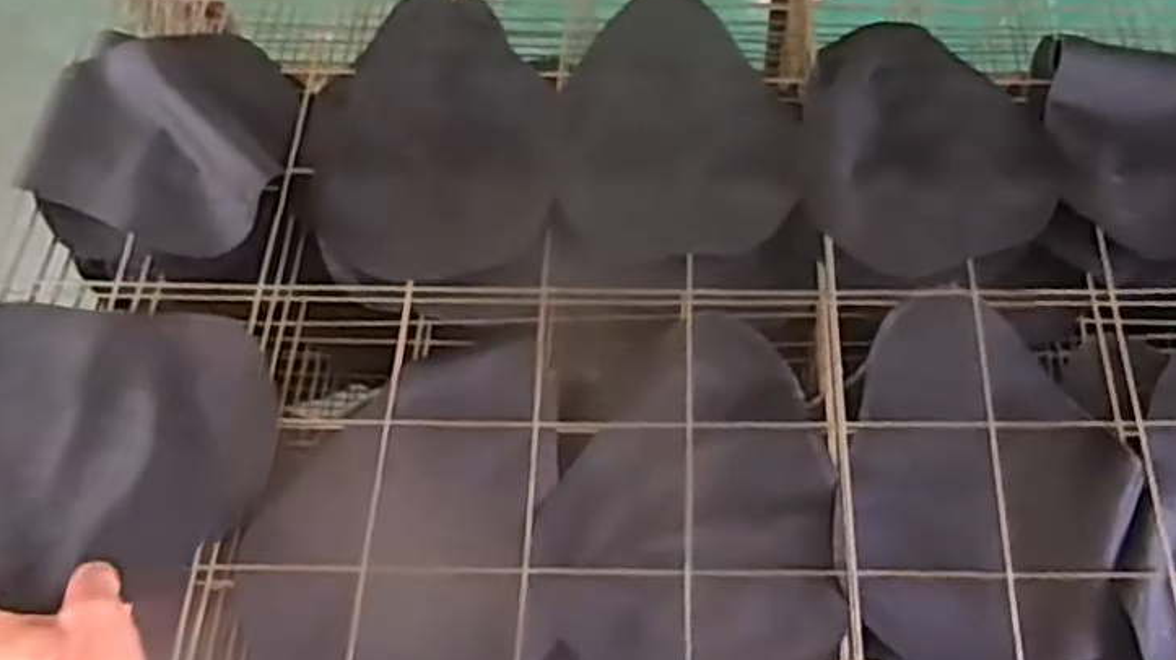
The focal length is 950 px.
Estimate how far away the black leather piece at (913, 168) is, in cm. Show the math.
Opposite edges: (915, 26), (915, 283)
Real span ≈ 20.0 cm
Span in the image = 283 - 26 = 257 px
Distance = focal length × real span / span in the image = 950 × 20.0 / 257 = 73.9 cm
